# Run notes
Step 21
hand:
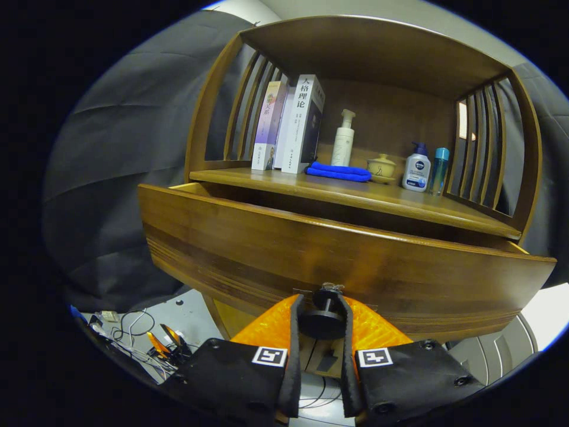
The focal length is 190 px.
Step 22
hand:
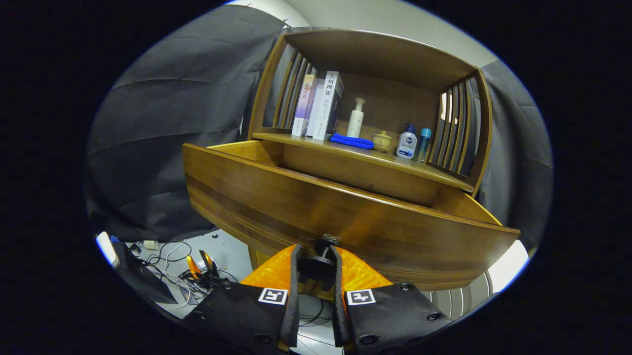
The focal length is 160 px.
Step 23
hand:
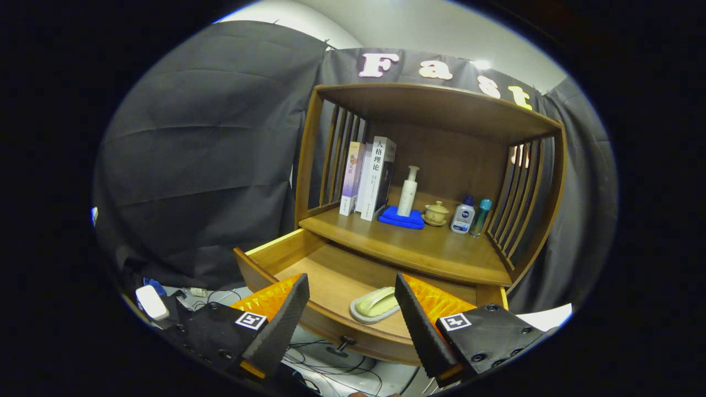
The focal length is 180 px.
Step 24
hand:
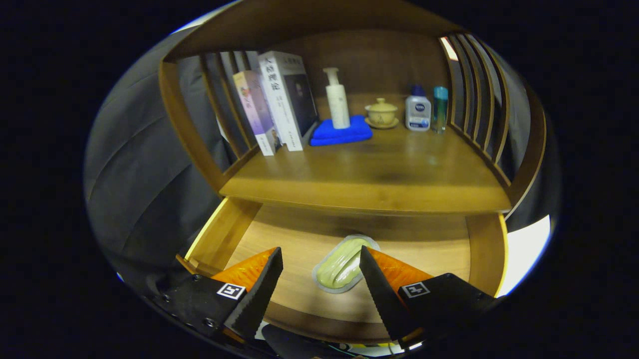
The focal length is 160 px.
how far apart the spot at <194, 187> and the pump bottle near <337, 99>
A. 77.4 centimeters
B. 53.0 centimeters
A
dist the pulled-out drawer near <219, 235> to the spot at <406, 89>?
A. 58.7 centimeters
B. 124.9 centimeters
A
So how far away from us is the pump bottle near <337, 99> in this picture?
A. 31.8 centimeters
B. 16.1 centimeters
A
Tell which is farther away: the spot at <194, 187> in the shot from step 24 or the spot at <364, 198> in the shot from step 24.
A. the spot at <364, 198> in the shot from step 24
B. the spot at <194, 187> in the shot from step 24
B
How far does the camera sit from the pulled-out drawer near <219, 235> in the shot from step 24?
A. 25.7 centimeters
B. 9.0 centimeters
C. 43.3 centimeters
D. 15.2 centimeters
A
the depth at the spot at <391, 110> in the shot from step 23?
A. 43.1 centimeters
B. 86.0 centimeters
A
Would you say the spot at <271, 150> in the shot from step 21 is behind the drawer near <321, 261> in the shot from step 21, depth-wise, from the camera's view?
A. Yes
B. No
A
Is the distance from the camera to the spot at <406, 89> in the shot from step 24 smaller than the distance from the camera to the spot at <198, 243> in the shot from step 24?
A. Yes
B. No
B
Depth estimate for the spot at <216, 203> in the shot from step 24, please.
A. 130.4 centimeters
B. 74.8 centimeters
B
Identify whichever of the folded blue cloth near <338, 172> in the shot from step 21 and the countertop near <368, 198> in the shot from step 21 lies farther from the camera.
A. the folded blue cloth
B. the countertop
A
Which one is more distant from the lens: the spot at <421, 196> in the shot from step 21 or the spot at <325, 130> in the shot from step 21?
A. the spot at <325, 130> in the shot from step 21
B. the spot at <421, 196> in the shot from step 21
A
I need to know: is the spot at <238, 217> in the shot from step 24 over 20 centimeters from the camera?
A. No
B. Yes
B
